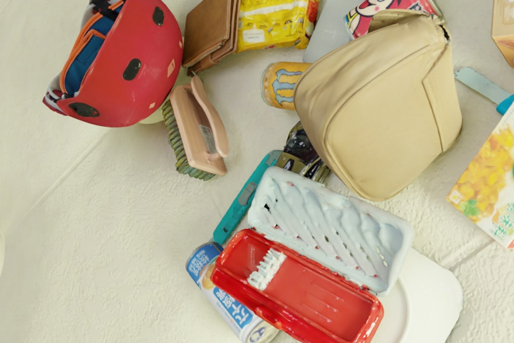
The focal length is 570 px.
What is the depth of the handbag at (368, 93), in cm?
53.9
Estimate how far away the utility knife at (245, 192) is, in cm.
72.2
